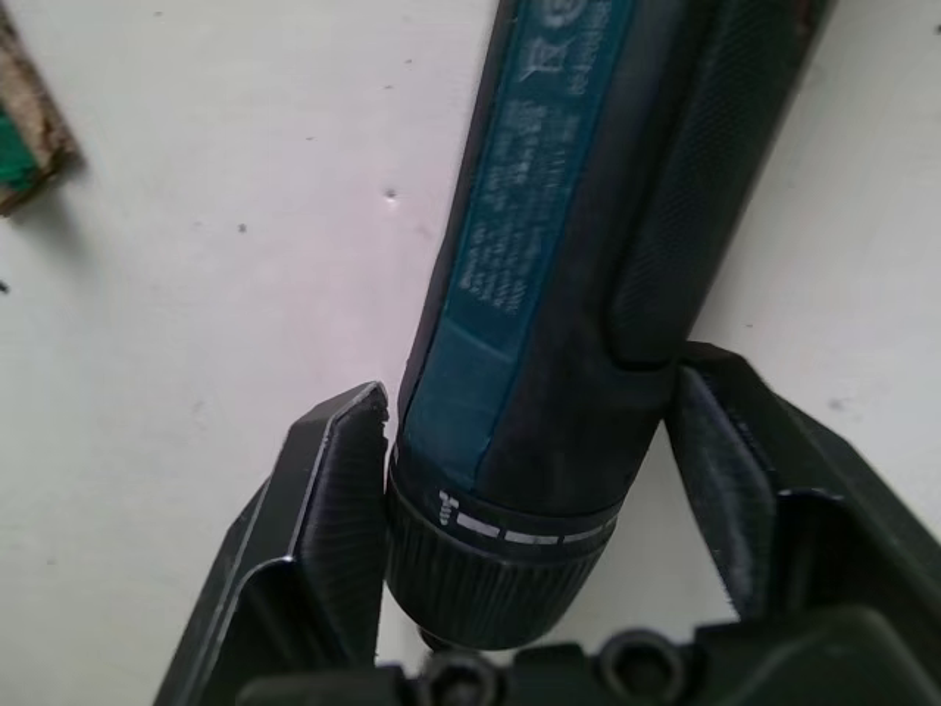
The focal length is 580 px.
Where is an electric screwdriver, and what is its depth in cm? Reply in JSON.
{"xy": [625, 121], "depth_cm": 6.5}
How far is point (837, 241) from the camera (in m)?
0.082
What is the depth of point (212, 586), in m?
0.065
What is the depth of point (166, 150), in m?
0.100
